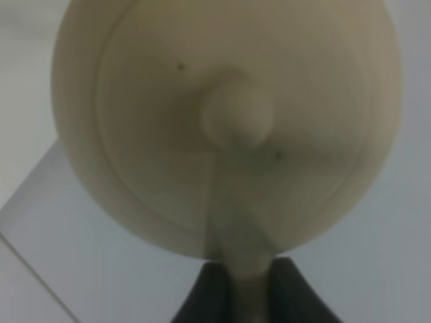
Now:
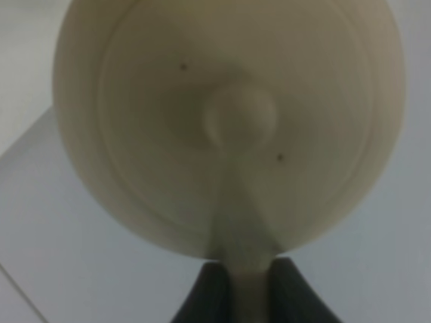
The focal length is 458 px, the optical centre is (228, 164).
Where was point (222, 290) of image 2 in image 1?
on the gripper
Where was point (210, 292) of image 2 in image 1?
on the gripper
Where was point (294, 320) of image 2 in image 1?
on the gripper
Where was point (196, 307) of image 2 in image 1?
on the gripper
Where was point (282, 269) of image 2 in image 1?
on the gripper
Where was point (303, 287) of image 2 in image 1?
on the gripper
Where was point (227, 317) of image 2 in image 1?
on the gripper
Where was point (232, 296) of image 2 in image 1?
on the gripper
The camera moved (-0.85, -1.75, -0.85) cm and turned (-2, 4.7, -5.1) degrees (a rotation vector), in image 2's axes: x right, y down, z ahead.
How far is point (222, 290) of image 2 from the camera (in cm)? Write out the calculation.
In image 1: it moves with the camera, so can't triangulate
Estimated depth ≈ 9.9 cm
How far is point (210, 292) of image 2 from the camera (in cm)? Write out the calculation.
In image 1: it moves with the camera, so can't triangulate
Estimated depth ≈ 9.8 cm
